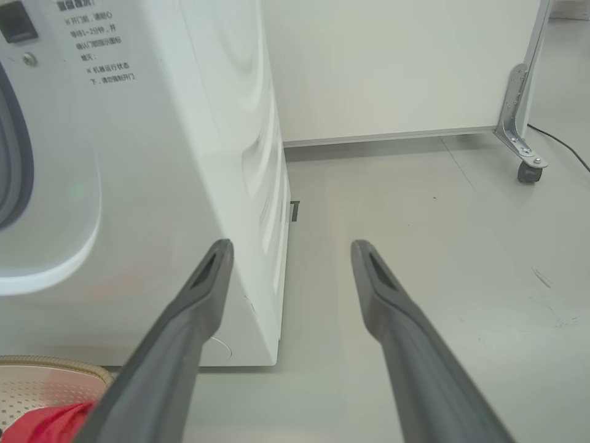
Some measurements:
Of the surface at (293, 287) and the surface at (63, 115), which has the smaller depth?
The surface at (63, 115).

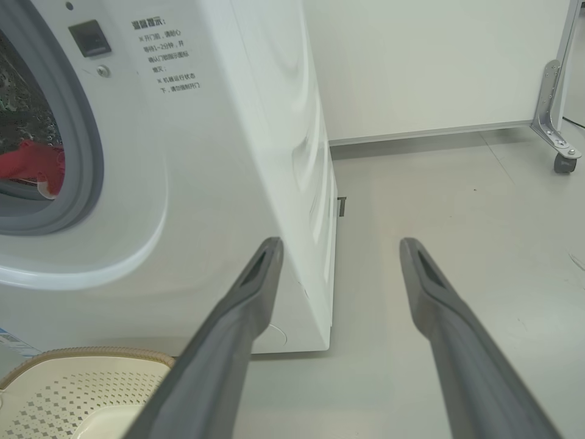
Of the surface at (237, 99) and the surface at (534, 167), which has the smaller depth?
The surface at (237, 99).

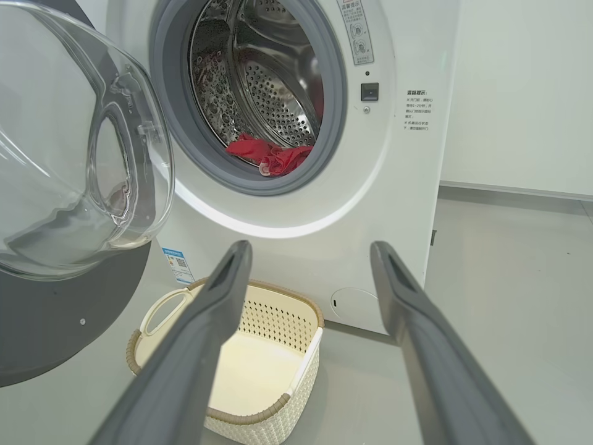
Of the surface at (249, 65) and the surface at (344, 403), which has the smaller depth?
The surface at (344, 403).

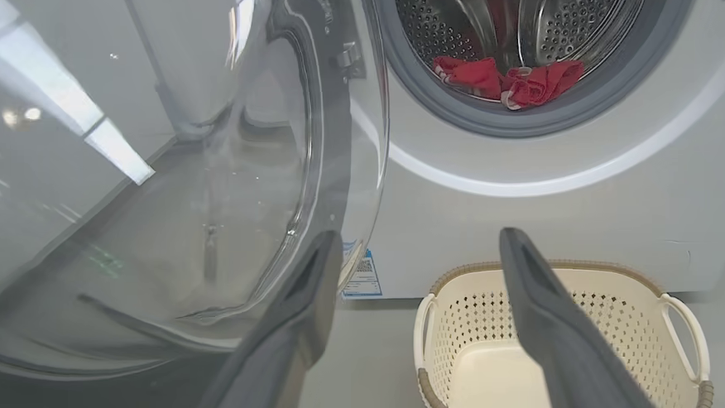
Of the surface at (679, 230) and the surface at (650, 68), which has the smaller depth?
The surface at (650, 68).

